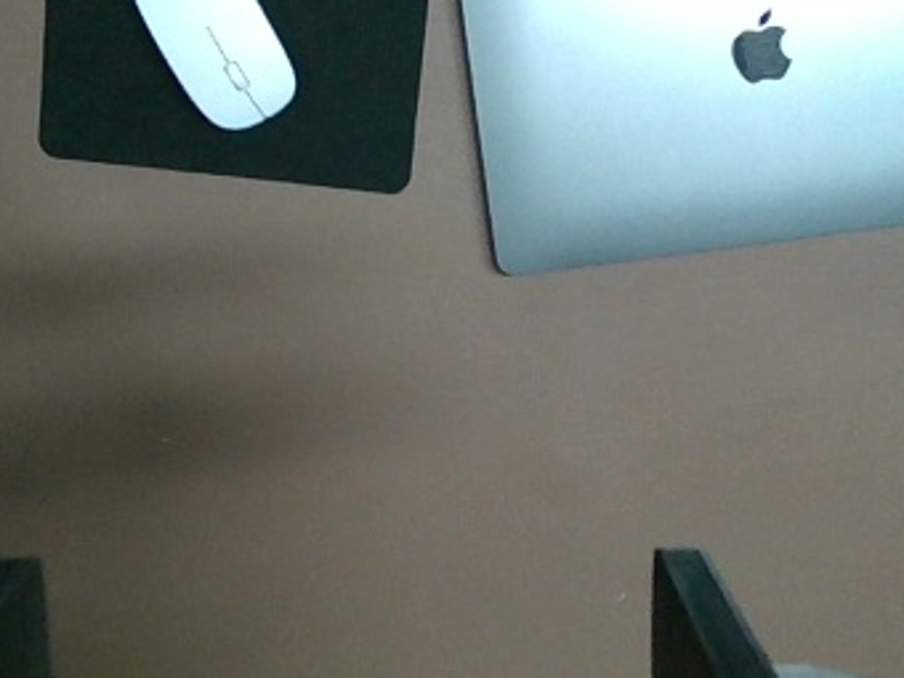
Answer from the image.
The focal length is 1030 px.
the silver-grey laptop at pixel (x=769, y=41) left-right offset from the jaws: 19cm to the right
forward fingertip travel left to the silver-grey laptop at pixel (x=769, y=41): 39cm
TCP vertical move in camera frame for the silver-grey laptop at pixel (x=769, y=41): up
